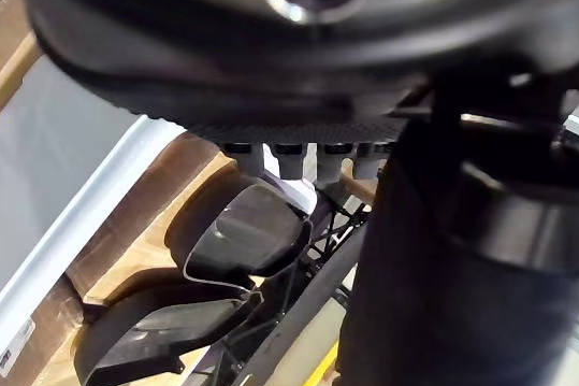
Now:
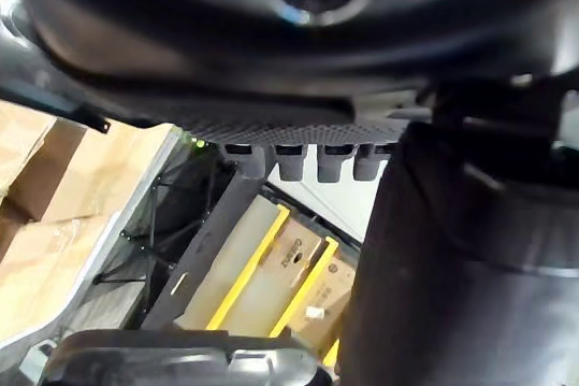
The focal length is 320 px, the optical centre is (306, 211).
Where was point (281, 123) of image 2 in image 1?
on the gripper
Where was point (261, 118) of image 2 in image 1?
on the gripper
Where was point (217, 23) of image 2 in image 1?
on the gripper
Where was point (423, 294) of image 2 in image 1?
on the gripper
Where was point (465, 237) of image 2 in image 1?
on the gripper
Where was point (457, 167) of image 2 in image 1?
on the gripper
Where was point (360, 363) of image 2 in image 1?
on the gripper
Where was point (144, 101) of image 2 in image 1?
on the gripper
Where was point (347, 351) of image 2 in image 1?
on the gripper
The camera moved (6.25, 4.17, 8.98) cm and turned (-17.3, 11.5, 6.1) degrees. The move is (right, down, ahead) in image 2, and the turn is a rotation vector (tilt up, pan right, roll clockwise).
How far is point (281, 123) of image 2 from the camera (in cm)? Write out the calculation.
Match in image 1: it moves with the camera, so can't triangulate
Depth ≈ 6.6 cm
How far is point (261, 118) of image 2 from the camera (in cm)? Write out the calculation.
Match in image 1: it moves with the camera, so can't triangulate
Depth ≈ 6.5 cm
